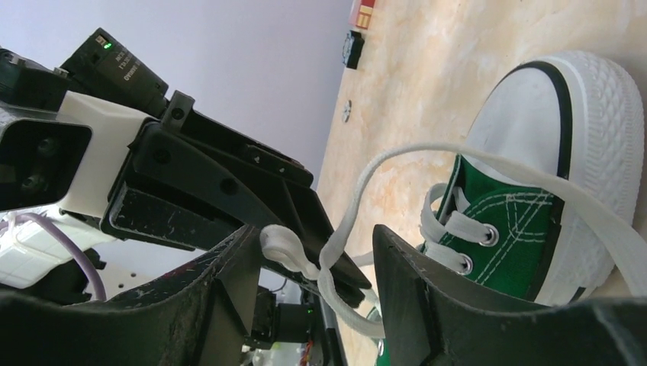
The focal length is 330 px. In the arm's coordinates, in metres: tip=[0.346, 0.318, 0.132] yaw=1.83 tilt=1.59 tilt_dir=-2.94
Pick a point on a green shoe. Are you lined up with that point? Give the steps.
Green shoe: at (558, 122)
Where the gripper would land if lowered vertically: (314, 230)
Error right in the picture ≈ 0.074 m
Error up in the picture ≈ 0.014 m
Picture right, in the arm's axes = (cos(yaw), sin(yaw)) = (cos(1.83), sin(1.83)) = (-0.256, 0.967)
Picture up, in the arm's axes = (-sin(yaw), cos(yaw)) = (-0.967, -0.256)
Move = error right × picture right + error up × picture up = 0.074 × (-0.256, 0.967) + 0.014 × (-0.967, -0.256) = (-0.032, 0.068) m
Target = tip + move = (0.346, 0.318) + (-0.032, 0.068) = (0.314, 0.386) m
Distance to move = √((-0.032)² + 0.068²) = 0.075 m
Lined up (within 0.02 m)? 0.075 ≥ 0.02, so no
